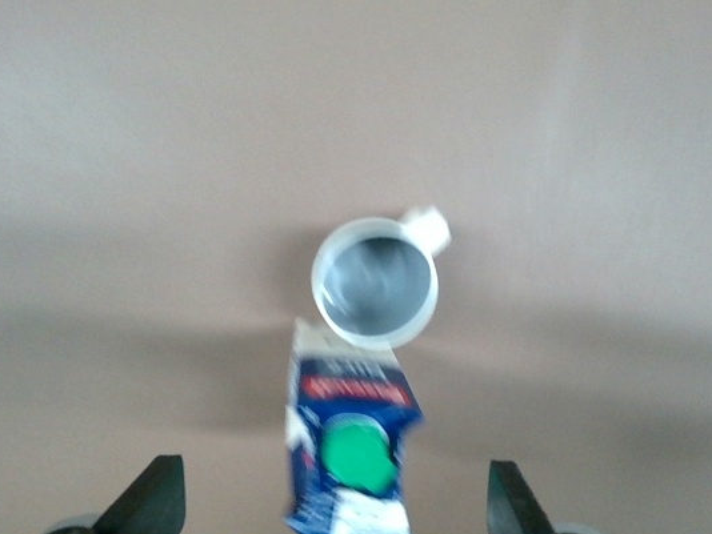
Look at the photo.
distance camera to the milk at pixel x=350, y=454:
25.4 cm
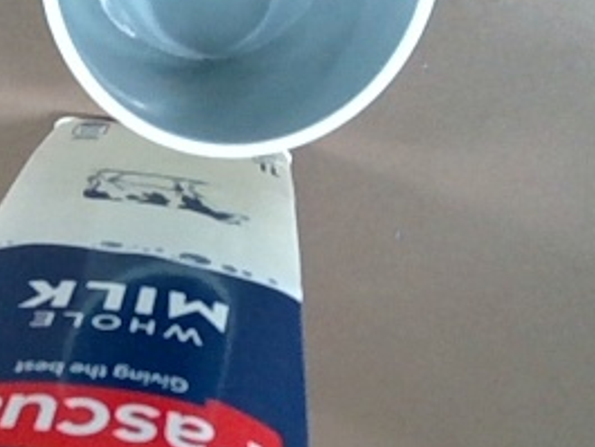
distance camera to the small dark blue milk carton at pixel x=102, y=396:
12.0 cm
